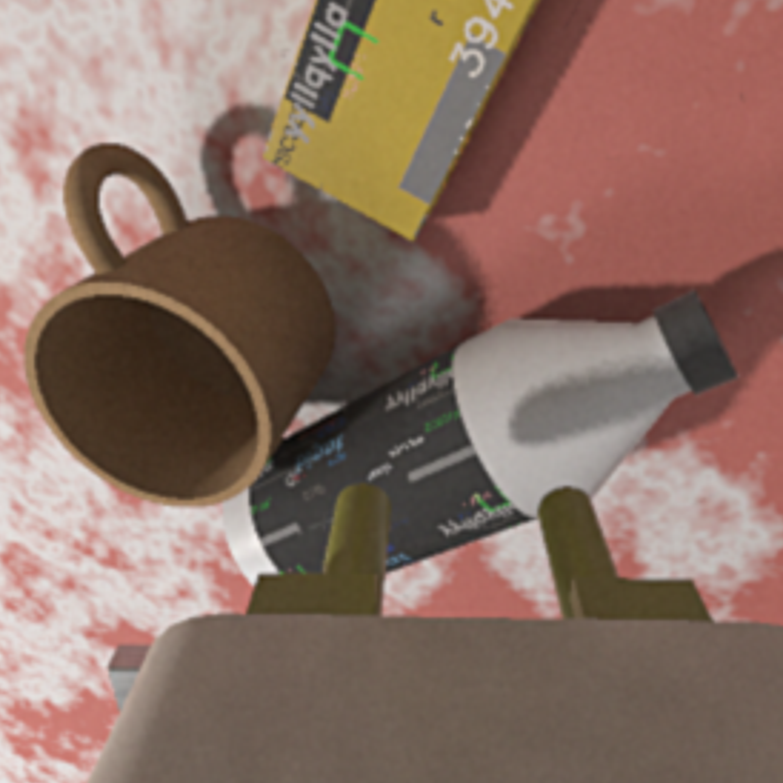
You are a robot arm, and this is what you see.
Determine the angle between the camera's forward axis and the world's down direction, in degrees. 34 deg
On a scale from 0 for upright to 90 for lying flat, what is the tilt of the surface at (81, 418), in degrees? 0 deg
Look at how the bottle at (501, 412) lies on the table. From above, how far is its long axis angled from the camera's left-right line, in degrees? 36 deg
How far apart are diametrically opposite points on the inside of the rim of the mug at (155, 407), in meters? 0.077m
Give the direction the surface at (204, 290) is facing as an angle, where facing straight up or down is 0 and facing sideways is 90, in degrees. 90 deg
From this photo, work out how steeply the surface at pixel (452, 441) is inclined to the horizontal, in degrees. 32 deg
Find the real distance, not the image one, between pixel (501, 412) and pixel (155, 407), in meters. 0.146m
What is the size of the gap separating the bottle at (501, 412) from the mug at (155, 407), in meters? 0.004m
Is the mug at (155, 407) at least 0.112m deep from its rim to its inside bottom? no
